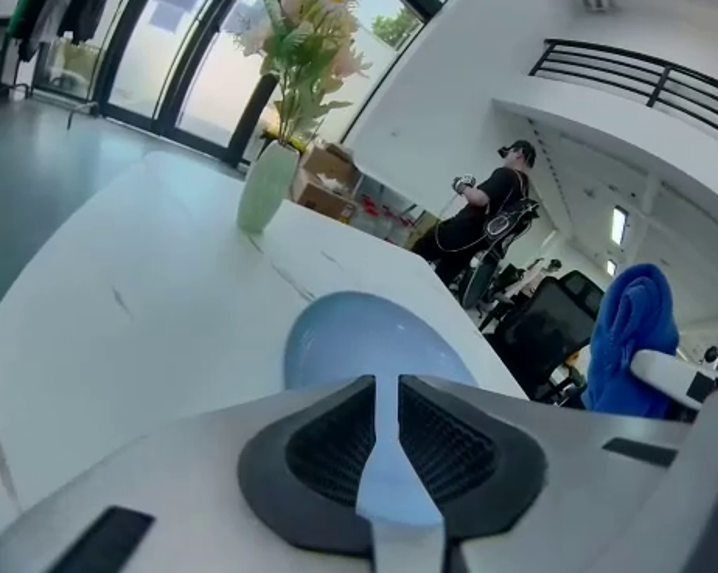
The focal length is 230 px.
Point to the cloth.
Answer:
(634, 331)

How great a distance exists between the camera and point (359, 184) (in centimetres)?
197.8

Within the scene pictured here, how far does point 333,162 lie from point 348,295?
198.5 centimetres

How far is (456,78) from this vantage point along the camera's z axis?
180.7 centimetres

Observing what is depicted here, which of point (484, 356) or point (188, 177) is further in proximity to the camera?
point (484, 356)

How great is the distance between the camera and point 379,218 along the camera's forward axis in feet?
7.004

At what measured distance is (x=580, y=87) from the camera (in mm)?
1195

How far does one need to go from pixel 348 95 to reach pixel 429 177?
1.333 meters

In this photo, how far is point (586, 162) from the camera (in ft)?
6.517

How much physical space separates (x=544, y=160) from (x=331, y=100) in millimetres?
3436

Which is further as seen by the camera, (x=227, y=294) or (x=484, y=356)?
(x=484, y=356)

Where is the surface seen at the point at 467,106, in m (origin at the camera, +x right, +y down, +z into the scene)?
(1.190, -2.053, 2.035)

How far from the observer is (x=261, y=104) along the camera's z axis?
1824 millimetres

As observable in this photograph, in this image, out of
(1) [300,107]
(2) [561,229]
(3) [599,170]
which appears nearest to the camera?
(1) [300,107]

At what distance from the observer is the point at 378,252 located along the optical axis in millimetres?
535

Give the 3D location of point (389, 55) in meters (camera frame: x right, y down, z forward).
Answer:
(0.244, -2.414, 1.768)

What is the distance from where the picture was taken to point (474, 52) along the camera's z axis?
160.6 cm

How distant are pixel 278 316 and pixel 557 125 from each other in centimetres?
304.8
